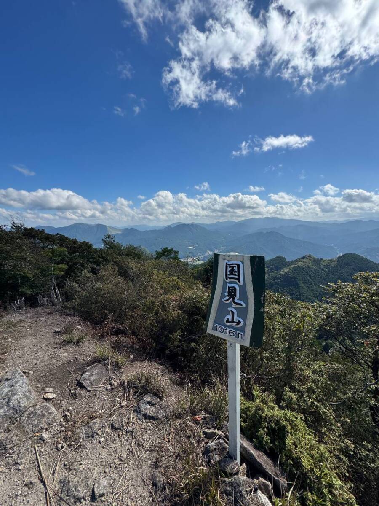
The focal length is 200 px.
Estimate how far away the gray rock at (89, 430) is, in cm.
291.8
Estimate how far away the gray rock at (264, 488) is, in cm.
225.4
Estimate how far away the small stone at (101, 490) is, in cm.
229.3
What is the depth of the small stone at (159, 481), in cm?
240.2
